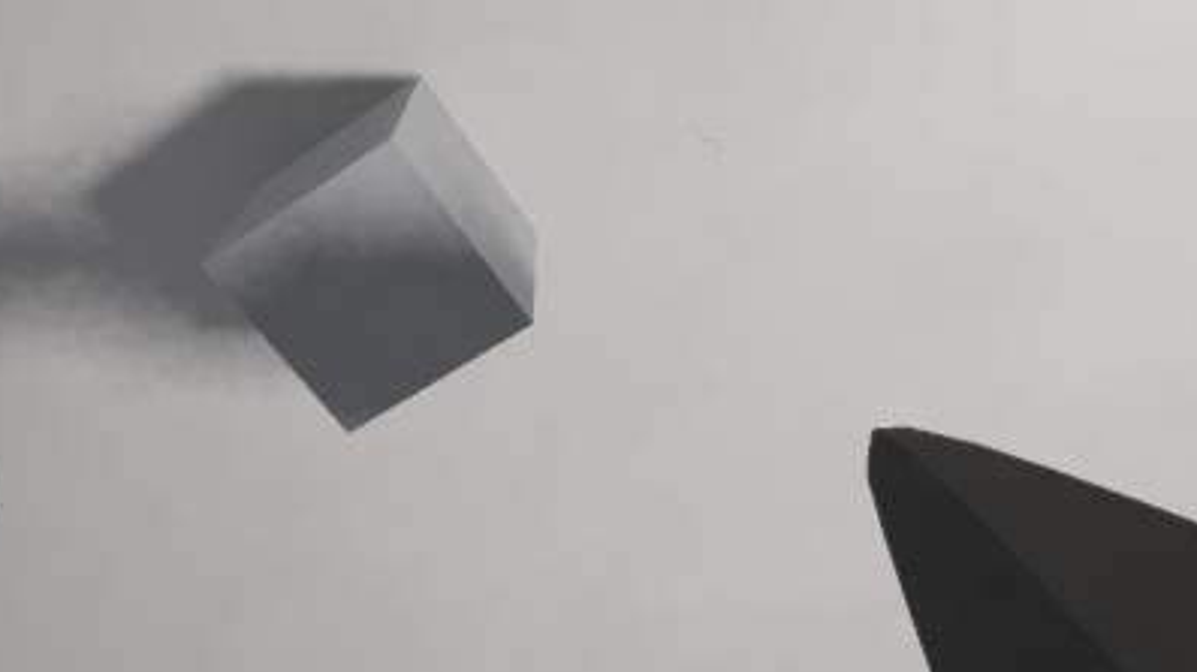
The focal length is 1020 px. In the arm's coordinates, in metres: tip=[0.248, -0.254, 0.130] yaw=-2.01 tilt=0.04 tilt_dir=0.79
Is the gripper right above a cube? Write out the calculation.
Cube: at (381, 257)
Spot straight below the gripper: (456, 314)
Error right in the picture ≈ -0.010 m
Error up in the picture ≈ 0.010 m
Picture right, in the arm's axes = (cos(yaw), sin(yaw)) = (cos(-2.01), sin(-2.01)) = (-0.425, -0.905)
Picture up, in the arm's axes = (-sin(yaw), cos(yaw)) = (0.905, -0.425)
Move = error right * picture right + error up * picture up = -0.010 * (-0.425, -0.905) + 0.010 * (0.905, -0.425) = (0.013, 0.005) m
New position = tip + move = (0.248, -0.254) + (0.013, 0.005) = (0.261, -0.249) m
Distance to move = sqrt(0.013^2 + 0.005^2) = 0.014 m
Lined up (within 0.02 m)? 0.014 < 0.02, so yes
